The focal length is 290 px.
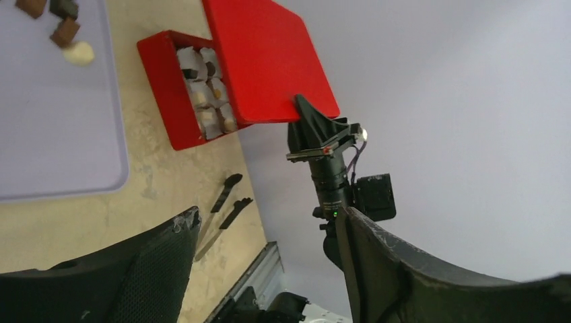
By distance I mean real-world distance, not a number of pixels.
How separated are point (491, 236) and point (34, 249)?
32.77 inches

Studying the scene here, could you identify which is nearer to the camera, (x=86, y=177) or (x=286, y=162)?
(x=86, y=177)

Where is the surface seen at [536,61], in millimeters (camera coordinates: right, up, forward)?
(507, 211, 588)

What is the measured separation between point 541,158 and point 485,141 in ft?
0.369

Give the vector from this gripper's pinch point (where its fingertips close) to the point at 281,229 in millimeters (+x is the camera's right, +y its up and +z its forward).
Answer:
(-16, -164, 688)

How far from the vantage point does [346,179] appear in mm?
465

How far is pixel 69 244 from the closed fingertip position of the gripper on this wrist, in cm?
30.4

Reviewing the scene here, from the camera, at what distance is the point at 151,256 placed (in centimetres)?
9.4

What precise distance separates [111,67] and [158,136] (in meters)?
0.125

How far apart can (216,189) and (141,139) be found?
0.689ft

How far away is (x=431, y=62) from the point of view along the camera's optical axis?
64.5cm

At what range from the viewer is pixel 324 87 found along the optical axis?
1.645ft

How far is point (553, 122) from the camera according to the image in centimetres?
59.8

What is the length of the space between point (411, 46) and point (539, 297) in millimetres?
716

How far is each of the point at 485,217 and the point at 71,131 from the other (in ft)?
2.649

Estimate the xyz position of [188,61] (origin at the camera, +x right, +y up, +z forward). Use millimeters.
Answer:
(-205, 208, 582)

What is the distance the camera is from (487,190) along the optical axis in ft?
2.161

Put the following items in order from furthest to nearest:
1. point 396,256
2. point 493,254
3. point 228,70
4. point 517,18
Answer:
point 493,254, point 517,18, point 228,70, point 396,256

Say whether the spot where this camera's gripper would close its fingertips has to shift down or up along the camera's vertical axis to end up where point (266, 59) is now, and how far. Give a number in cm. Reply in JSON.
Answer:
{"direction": "up", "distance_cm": 16.8}

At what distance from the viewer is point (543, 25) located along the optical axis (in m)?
0.575

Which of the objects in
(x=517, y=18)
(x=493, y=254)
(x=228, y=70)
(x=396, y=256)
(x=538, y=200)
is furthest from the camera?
(x=493, y=254)

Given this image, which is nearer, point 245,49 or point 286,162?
point 245,49

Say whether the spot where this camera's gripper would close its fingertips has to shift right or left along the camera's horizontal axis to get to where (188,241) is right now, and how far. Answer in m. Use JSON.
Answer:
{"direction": "left", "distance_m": 0.038}

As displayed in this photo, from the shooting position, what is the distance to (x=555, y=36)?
0.572 meters

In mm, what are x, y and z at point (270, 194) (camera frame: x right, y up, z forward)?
(-56, -85, 826)

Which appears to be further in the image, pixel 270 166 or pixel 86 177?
pixel 270 166

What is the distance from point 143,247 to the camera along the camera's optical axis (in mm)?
90
